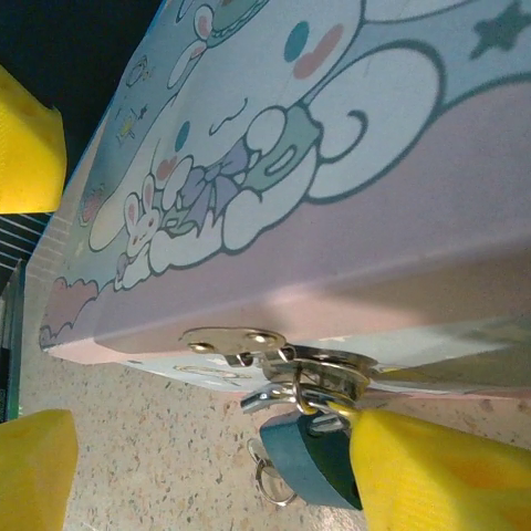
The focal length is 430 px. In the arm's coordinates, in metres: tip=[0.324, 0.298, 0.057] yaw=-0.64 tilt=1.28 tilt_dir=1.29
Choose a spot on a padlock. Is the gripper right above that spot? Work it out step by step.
Padlock: at (306, 458)
Where the gripper would land: (258, 442)
Error right in the picture: about 0.013 m
Error up in the picture: about -0.006 m
Picture right, in the arm's axes = (cos(yaw), sin(yaw)) = (cos(-0.64), sin(-0.64)) = (0.802, -0.597)
Picture up, in the arm's axes = (-sin(yaw), cos(yaw)) = (0.597, 0.802)
Move = error right * picture right + error up * picture up = 0.013 * (0.802, -0.597) + (-0.006) * (0.597, 0.802) = (0.007, -0.013) m
New position = tip + move = (0.324, 0.298) + (0.007, -0.013) = (0.331, 0.285) m
Distance to move = sqrt(0.007^2 + (-0.013)^2) = 0.015 m
Lined up (within 0.02 m)? 0.015 < 0.02, so yes
